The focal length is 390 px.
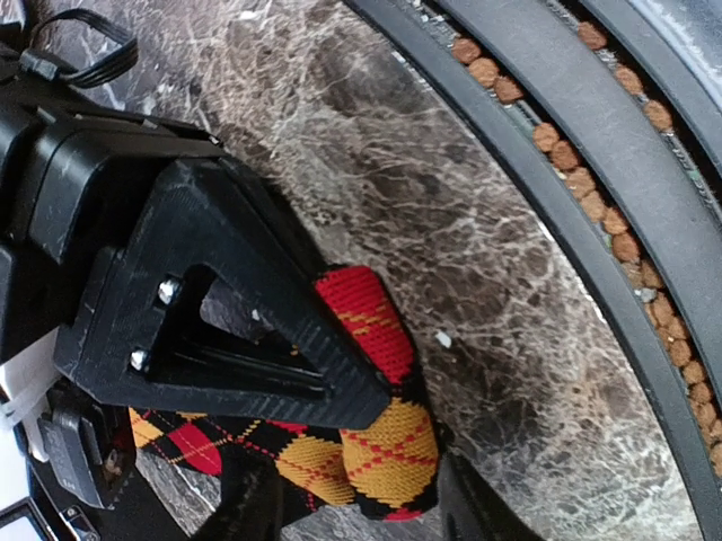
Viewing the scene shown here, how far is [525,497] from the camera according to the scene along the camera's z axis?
10.5cm

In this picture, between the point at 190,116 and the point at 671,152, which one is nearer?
the point at 671,152

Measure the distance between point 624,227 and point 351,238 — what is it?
3.12 inches

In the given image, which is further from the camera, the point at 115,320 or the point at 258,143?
the point at 258,143

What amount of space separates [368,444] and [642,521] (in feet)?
0.332

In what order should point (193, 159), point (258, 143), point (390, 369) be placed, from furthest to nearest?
point (258, 143) > point (390, 369) > point (193, 159)

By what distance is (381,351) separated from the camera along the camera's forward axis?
99mm

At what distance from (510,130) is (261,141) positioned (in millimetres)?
81

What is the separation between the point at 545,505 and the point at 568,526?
0.047ft

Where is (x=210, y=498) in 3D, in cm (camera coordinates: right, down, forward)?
(-8.4, 13.5, 19.4)

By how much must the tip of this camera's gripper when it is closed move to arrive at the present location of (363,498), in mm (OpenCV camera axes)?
(1, 13, 9)

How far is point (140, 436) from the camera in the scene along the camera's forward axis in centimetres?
16.9

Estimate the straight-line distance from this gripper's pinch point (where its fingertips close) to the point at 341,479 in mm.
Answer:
43

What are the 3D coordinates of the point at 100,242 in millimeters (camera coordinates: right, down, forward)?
(-48, -6, 63)

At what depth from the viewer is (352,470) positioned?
0.338 ft

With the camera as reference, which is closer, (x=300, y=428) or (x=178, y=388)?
(x=178, y=388)

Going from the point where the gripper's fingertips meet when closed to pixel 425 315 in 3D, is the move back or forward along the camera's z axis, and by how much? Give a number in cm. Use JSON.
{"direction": "forward", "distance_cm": 1.8}

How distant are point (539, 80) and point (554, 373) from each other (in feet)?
0.258

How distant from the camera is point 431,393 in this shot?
11.5 centimetres

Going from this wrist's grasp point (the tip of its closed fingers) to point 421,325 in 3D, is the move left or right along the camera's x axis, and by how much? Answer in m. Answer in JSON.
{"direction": "right", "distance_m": 0.018}

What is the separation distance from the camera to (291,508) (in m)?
0.146

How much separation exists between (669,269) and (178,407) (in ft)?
0.427

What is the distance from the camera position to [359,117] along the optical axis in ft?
0.356

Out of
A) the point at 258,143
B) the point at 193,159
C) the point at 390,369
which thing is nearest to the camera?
the point at 193,159

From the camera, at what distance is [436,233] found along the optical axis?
0.105m

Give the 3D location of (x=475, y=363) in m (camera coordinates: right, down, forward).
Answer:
(0.036, 0.026, 0.106)

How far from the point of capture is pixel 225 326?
15.2cm
